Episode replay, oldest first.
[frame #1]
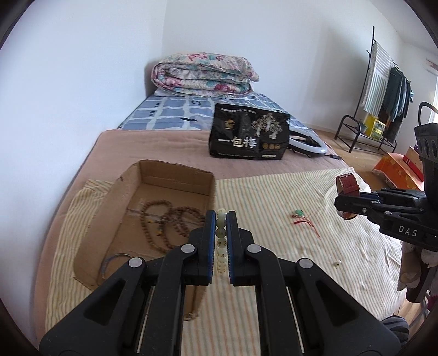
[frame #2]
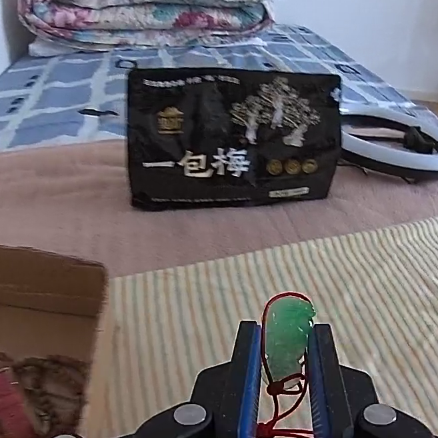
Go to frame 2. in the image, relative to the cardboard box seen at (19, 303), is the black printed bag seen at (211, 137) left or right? right
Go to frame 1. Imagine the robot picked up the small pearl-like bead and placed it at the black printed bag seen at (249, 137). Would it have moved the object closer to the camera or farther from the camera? farther
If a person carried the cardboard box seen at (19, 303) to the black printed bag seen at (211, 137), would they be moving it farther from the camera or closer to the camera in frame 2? farther
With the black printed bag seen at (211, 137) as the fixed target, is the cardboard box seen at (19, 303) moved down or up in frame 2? up
